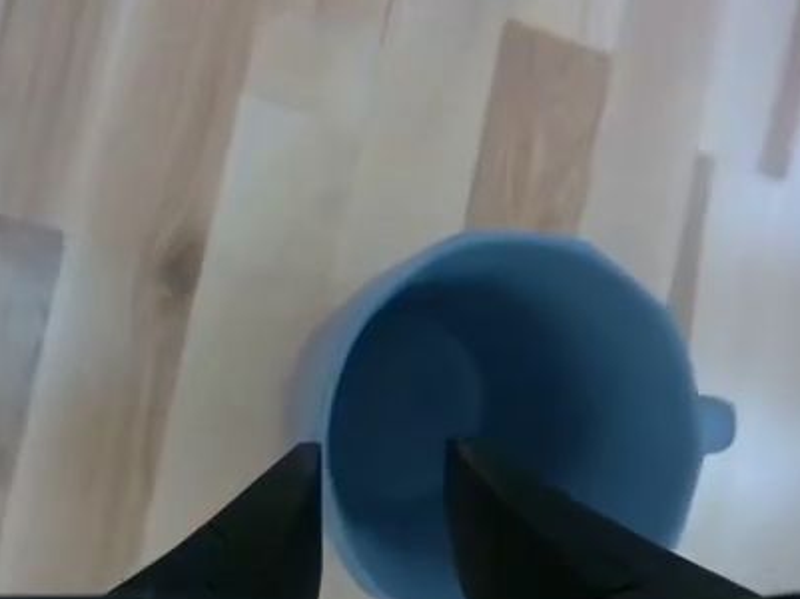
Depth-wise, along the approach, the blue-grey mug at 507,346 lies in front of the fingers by 10.5cm.
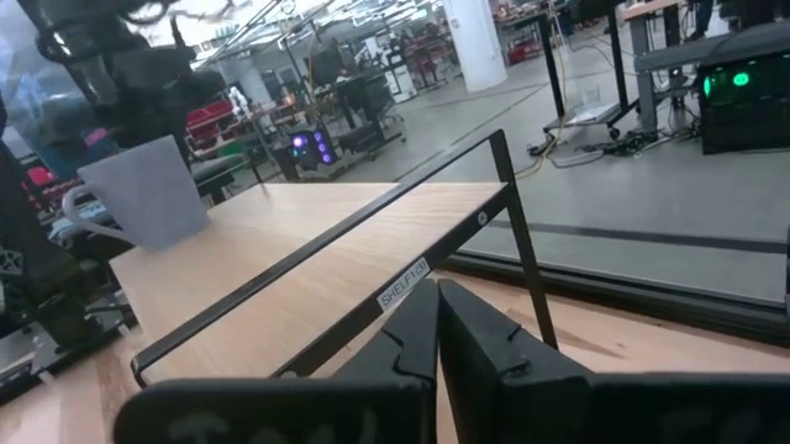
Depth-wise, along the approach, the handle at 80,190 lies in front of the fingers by 24.4cm.
